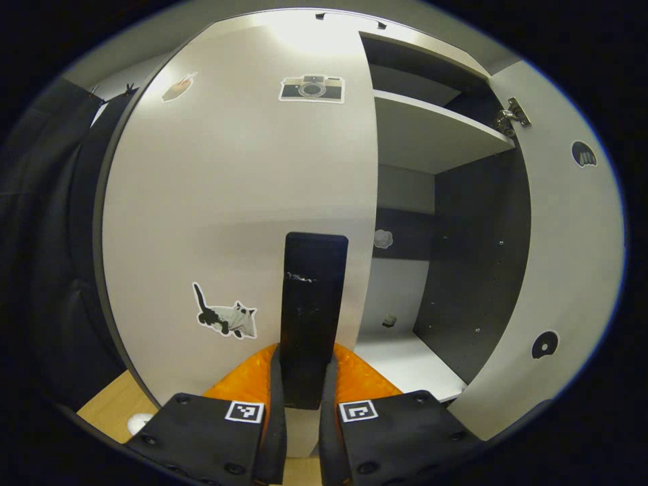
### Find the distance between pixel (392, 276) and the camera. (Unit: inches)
19.0 in.

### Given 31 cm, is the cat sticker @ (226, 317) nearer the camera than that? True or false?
True.

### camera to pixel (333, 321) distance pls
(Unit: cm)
10.9 cm.

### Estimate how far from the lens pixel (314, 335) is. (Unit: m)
0.110 m.

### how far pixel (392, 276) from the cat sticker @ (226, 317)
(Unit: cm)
41.2 cm.

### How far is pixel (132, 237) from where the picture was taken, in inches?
5.3 in.

